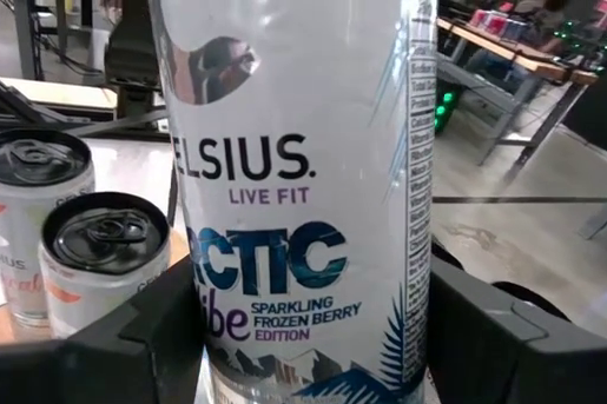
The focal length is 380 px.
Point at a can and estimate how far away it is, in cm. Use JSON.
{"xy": [32, 163], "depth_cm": 19.7}
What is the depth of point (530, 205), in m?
2.809
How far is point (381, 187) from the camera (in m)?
0.067
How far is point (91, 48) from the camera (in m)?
2.477
